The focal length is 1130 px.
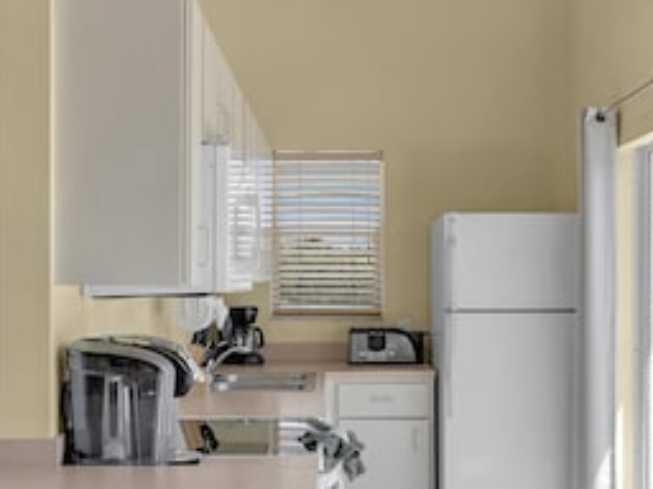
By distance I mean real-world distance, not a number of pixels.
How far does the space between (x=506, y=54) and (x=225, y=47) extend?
1.49 metres

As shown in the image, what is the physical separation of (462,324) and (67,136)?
9.79 ft

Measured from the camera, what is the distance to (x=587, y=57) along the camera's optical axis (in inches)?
218

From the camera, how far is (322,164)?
19.8ft

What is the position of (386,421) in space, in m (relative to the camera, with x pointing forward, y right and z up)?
(5.44, 0.29, -0.86)

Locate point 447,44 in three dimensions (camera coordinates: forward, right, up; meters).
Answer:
(6.05, 0.64, 1.06)

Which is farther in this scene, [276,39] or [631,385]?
[276,39]

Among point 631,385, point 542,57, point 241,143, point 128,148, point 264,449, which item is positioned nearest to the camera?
point 128,148

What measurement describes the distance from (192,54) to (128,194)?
1.22 feet

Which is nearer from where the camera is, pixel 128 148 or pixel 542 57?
pixel 128 148

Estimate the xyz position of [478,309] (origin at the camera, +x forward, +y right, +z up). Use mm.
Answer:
(5266, 709, -305)

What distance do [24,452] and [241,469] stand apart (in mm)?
500

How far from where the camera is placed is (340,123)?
19.8 ft

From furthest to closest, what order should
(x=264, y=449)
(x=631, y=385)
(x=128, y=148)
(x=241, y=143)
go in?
(x=631, y=385) > (x=241, y=143) > (x=264, y=449) > (x=128, y=148)

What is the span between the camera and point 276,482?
244 centimetres

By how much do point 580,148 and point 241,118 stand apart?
1.78m

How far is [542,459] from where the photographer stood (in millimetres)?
5246

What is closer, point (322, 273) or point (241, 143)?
point (241, 143)

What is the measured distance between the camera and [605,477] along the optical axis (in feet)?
16.3

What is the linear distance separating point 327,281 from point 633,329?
1.69m

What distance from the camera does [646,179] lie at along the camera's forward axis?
4958 millimetres

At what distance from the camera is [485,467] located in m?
5.26

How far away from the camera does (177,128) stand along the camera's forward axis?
2.59m
